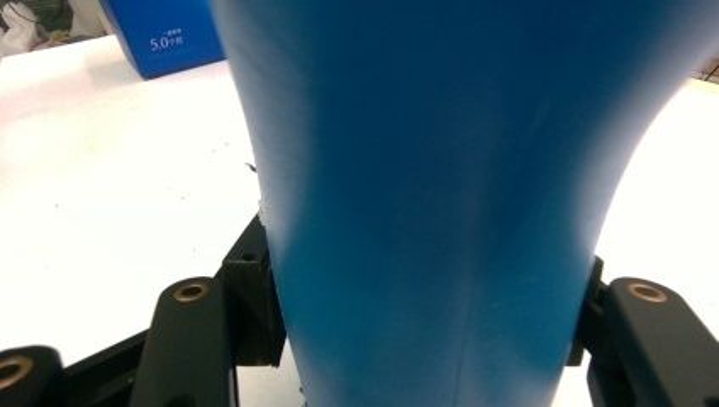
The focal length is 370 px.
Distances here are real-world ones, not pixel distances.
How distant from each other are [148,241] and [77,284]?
0.036 metres

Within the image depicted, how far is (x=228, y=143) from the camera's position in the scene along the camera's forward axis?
10.82 inches

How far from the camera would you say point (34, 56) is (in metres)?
0.479

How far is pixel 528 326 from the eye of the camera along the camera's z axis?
0.063m

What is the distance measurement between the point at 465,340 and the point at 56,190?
282 millimetres

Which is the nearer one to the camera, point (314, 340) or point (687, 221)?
point (314, 340)

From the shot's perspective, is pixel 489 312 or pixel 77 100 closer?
pixel 489 312

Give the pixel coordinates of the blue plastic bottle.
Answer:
[424,211]

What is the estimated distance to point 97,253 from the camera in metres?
0.194

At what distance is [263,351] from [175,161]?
216mm

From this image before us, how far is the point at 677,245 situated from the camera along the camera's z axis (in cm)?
17.8

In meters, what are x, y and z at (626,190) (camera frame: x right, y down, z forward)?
(0.155, -0.007, 0.212)

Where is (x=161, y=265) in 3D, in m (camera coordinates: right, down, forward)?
(-0.099, 0.032, 0.185)

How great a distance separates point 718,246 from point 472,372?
18.8cm

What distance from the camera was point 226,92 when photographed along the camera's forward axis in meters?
0.347

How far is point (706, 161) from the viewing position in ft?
0.751

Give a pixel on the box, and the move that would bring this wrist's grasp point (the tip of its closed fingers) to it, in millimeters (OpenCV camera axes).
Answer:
[163,34], offset (-207, -177, 258)

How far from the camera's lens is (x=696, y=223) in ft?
0.622
